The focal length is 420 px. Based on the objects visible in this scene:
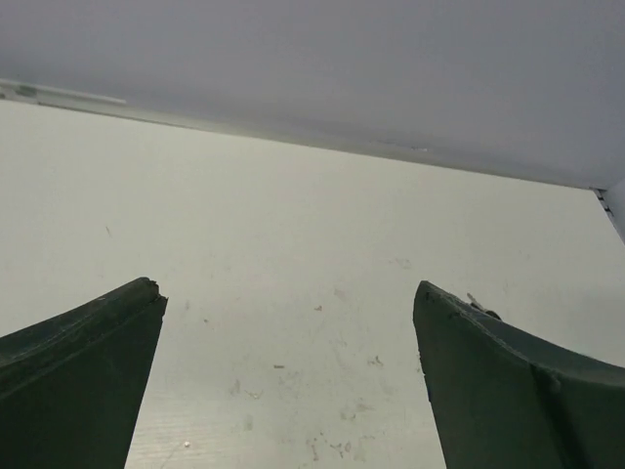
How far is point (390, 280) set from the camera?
0.593m

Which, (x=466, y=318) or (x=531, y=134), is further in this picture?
(x=531, y=134)

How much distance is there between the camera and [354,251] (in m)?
0.600

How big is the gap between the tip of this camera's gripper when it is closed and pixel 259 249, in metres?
0.406

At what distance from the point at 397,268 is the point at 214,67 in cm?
38.2

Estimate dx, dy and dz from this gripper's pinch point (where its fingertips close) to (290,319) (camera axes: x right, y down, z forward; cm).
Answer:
(-1.7, 8.5, 36.2)

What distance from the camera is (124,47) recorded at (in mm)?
546

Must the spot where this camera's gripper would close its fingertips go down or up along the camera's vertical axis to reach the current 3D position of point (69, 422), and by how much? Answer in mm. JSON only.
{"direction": "down", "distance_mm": 22}

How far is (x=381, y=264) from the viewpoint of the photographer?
0.603 meters

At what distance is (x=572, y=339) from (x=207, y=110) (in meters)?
0.657

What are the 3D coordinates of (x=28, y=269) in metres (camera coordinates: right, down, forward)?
(-0.306, 0.037, 0.442)

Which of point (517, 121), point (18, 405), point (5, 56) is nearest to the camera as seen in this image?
point (18, 405)

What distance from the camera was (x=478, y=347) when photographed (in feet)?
0.308

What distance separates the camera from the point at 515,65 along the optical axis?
62.5cm

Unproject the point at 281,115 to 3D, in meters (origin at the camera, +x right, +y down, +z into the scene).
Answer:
(-0.049, -0.187, 0.667)

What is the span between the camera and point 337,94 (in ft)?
2.108

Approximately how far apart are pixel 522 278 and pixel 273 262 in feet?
1.346

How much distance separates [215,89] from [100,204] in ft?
0.774

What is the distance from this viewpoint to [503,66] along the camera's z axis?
24.63 inches

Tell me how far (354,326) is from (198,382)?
7.98 inches

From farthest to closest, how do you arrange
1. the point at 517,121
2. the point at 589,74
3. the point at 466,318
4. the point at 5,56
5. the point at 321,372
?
the point at 517,121
the point at 589,74
the point at 5,56
the point at 321,372
the point at 466,318

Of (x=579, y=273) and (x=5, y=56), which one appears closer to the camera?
(x=5, y=56)

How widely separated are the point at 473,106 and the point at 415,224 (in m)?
0.213

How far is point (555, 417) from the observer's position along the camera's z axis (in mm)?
65

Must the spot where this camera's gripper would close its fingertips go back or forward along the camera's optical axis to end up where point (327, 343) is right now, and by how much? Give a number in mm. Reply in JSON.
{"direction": "forward", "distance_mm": 362}

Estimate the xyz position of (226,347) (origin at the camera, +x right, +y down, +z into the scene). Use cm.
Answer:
(-9.7, 12.6, 46.7)

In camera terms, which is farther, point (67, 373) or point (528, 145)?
point (528, 145)
